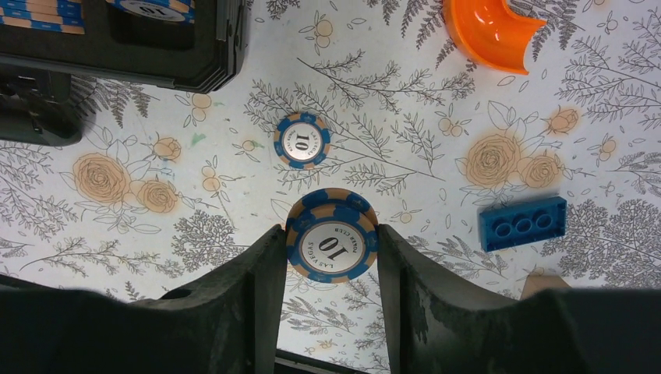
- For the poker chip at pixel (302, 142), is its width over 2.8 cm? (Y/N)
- Y
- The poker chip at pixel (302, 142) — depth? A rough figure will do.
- roughly 24 cm
